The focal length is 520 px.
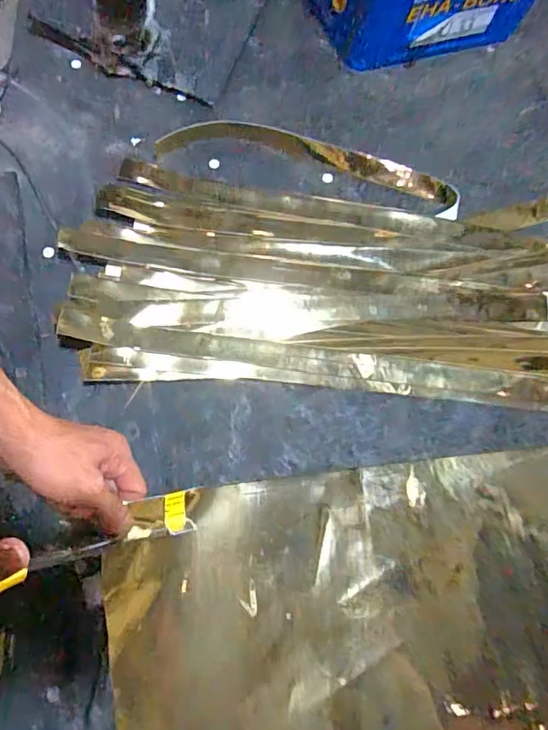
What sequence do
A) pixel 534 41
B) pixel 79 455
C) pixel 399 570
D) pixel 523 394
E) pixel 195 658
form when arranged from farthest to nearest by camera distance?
pixel 534 41, pixel 523 394, pixel 399 570, pixel 195 658, pixel 79 455

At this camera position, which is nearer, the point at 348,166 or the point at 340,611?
the point at 340,611

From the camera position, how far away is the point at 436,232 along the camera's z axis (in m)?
0.56

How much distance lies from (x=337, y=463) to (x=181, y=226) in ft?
0.94

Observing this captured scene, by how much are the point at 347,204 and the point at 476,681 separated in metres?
0.45

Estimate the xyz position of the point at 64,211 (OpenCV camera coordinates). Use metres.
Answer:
(-0.226, -0.166, 0.522)

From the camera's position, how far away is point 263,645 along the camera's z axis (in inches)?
18.05

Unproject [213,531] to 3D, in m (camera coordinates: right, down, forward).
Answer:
(-0.054, 0.139, 0.462)

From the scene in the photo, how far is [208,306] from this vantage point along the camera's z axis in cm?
52.0

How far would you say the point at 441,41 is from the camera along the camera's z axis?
2.008ft

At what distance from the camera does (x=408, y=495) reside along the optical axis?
51.6 centimetres

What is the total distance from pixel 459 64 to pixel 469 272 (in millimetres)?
282

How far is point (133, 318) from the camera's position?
0.49m

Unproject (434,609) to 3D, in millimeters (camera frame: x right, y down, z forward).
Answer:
(132, 203, 494)

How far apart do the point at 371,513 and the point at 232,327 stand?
0.705 feet

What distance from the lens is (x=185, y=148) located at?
21.91 inches

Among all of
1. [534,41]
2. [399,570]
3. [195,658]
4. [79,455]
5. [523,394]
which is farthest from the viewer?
[534,41]

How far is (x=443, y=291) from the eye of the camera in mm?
556

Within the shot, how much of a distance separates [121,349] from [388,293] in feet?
0.91

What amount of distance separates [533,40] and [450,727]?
28.81 inches

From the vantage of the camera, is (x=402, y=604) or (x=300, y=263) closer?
(x=402, y=604)

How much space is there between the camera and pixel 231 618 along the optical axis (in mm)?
458

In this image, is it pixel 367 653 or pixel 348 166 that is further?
pixel 348 166
